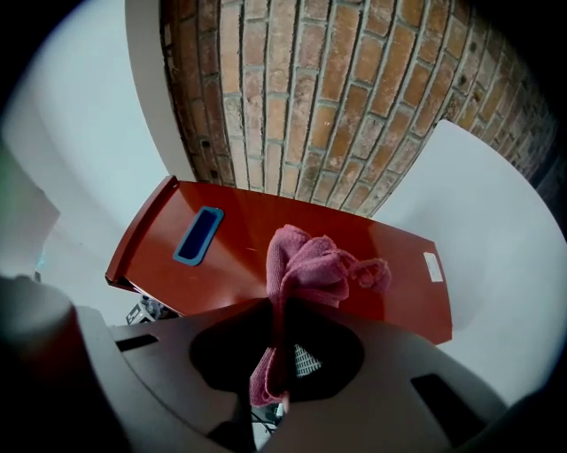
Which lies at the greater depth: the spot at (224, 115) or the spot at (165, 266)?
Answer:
spot at (224, 115)
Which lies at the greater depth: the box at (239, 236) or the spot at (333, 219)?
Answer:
spot at (333, 219)
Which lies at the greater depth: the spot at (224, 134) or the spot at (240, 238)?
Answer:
spot at (224, 134)
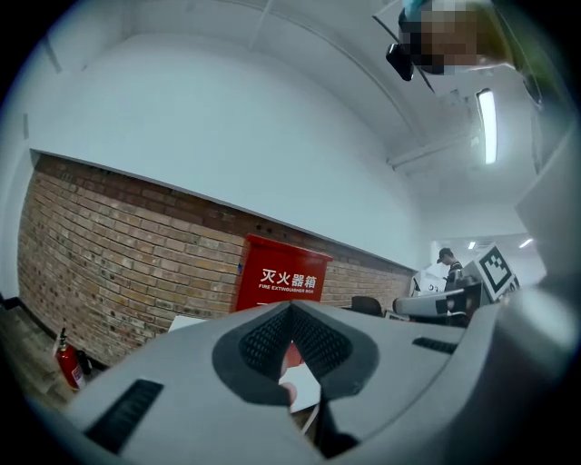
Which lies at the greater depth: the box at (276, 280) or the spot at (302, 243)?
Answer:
spot at (302, 243)
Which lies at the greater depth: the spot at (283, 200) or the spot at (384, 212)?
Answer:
spot at (384, 212)
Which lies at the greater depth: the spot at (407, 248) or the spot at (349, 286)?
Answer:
spot at (407, 248)
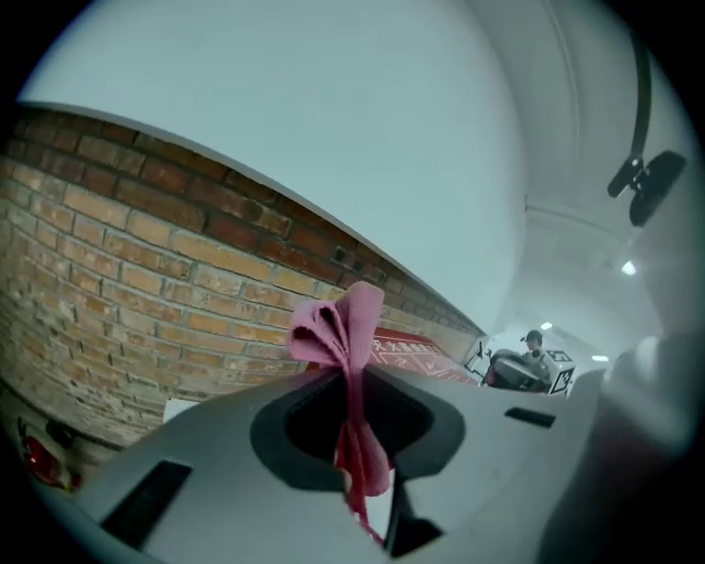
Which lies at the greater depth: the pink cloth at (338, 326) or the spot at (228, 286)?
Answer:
spot at (228, 286)
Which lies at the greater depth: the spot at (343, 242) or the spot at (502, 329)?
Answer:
spot at (502, 329)
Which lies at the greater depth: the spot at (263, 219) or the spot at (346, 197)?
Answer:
spot at (263, 219)
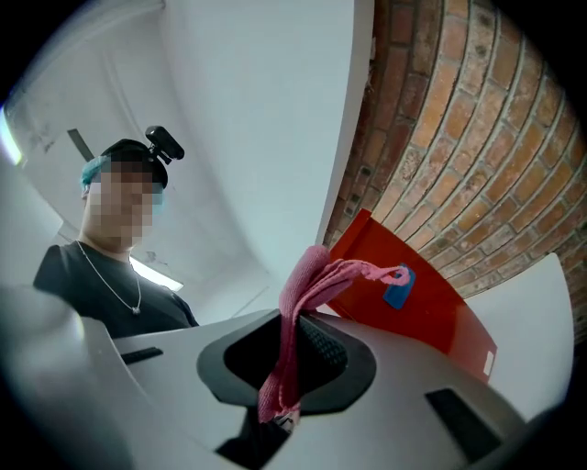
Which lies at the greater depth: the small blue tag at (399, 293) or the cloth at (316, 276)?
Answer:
small blue tag
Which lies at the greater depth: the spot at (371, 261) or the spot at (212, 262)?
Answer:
spot at (212, 262)
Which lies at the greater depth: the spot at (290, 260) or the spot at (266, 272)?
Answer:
spot at (266, 272)
